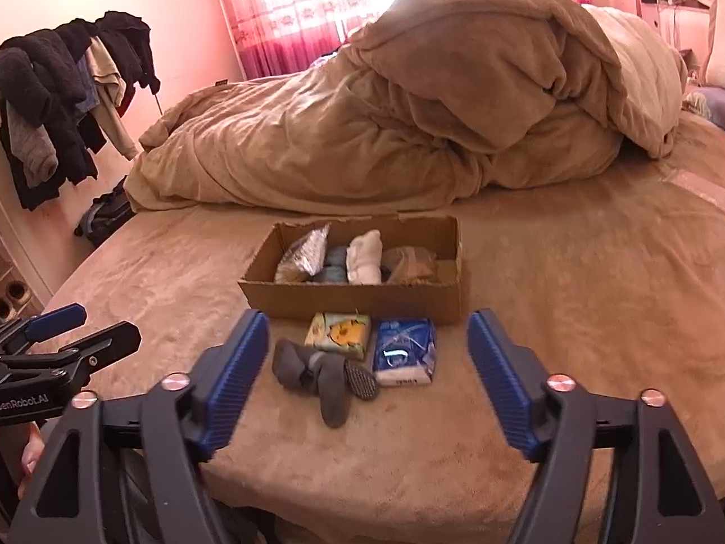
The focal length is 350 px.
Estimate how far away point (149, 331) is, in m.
0.430
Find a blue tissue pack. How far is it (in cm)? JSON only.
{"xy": [406, 343], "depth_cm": 32.8}
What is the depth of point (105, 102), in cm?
136.6
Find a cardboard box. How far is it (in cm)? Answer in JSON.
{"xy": [436, 300], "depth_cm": 33.6}
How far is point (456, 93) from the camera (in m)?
0.427
